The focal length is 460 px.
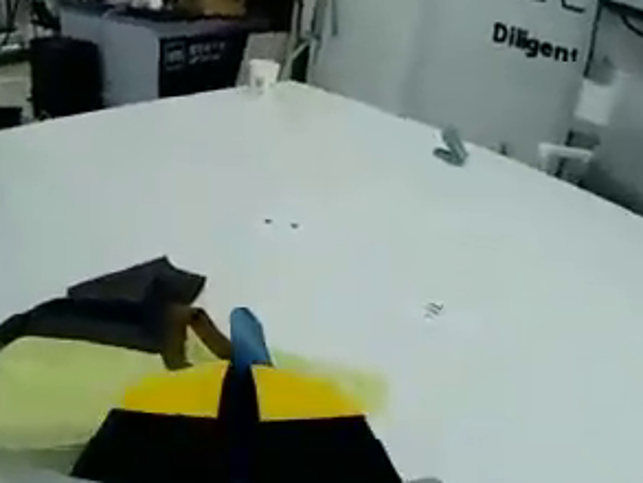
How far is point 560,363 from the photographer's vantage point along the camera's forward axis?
43.2 centimetres

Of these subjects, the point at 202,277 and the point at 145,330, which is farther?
the point at 202,277

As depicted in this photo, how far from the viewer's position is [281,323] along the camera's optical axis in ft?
1.402

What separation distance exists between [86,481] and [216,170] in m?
0.642

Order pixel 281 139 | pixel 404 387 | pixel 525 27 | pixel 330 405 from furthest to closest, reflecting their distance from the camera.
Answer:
pixel 525 27 > pixel 281 139 > pixel 404 387 > pixel 330 405

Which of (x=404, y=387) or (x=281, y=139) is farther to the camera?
(x=281, y=139)

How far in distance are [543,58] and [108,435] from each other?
8.894 ft

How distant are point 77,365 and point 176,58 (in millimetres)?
2269

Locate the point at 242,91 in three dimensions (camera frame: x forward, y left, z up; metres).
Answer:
(1.056, 0.184, 0.358)

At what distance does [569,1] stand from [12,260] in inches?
104.61

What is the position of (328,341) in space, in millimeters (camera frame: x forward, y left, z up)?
(418, -8, -91)

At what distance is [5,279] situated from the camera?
14.85 inches

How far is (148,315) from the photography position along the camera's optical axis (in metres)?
0.352

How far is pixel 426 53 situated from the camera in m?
2.577

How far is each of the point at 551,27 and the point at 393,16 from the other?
922 mm

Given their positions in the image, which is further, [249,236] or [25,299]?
[249,236]

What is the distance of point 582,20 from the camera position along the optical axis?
201.4 cm

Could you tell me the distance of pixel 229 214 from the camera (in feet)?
1.881

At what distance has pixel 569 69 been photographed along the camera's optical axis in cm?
216.4

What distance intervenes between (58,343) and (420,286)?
372 millimetres

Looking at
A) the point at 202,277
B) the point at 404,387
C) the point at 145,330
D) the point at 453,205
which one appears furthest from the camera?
the point at 453,205

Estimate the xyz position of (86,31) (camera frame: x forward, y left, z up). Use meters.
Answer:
(2.410, 1.447, 1.294)

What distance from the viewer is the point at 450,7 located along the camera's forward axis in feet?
7.901
